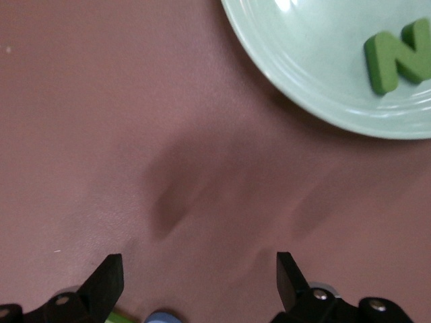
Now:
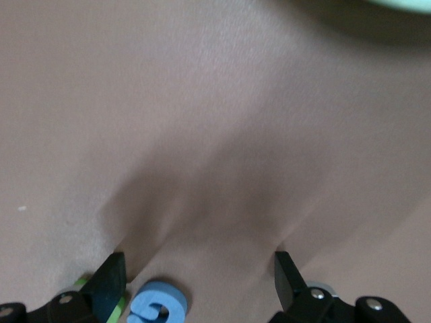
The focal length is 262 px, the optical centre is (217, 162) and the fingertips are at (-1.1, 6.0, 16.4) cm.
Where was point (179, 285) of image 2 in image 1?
[176, 315]
